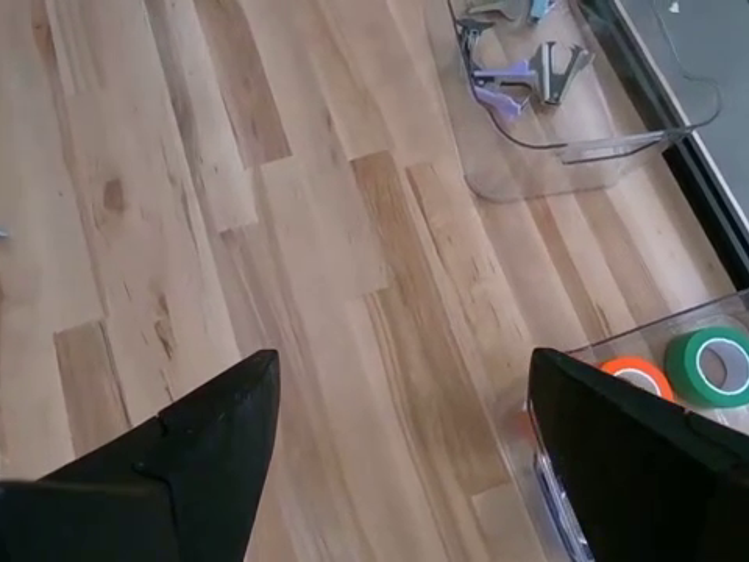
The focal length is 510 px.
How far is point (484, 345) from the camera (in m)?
0.401
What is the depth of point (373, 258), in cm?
41.7
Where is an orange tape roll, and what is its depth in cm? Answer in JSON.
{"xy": [648, 375], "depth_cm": 37.2}
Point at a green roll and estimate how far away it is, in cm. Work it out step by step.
Pixel: (727, 342)
Edge pixels: (714, 327), (714, 406)
Apparent size = 406 − 327 = 79 px
Real size ≈ 6.1 cm
Distance from the camera = focal length × real size / apparent size = 510 × 6.1 / 79 = 39.4 cm
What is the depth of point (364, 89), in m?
0.462
